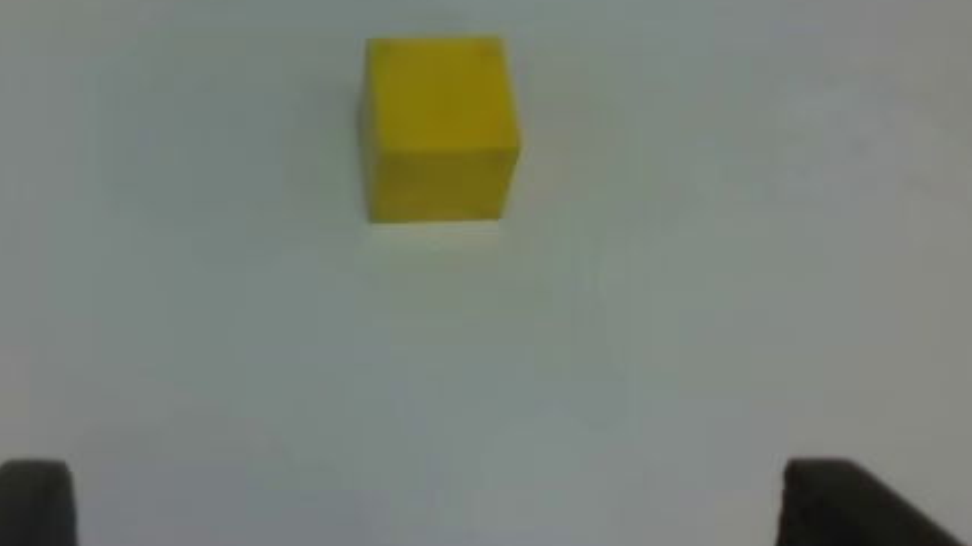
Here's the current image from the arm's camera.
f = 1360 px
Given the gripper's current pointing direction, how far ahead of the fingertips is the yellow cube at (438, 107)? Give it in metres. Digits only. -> 0.252
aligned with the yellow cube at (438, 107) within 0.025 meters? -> no
